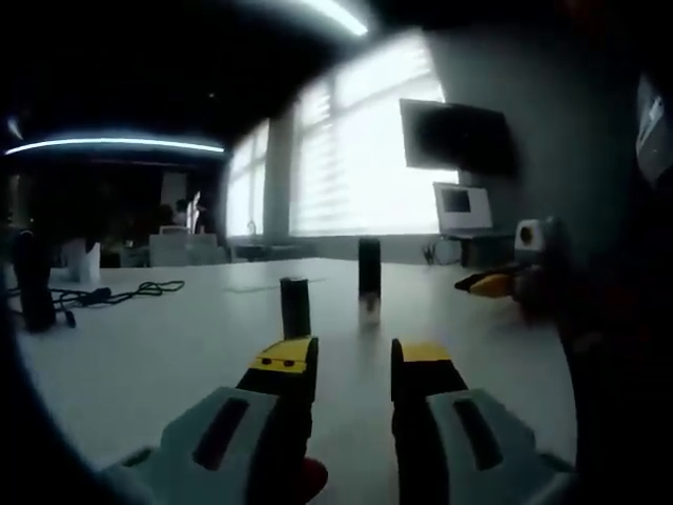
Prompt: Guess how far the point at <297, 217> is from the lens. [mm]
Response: around 2268 mm

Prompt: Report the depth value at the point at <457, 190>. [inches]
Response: around 38.7 in

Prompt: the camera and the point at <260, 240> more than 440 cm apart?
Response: no

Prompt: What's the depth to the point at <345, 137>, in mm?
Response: around 1792 mm

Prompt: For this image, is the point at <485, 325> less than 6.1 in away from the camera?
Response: no

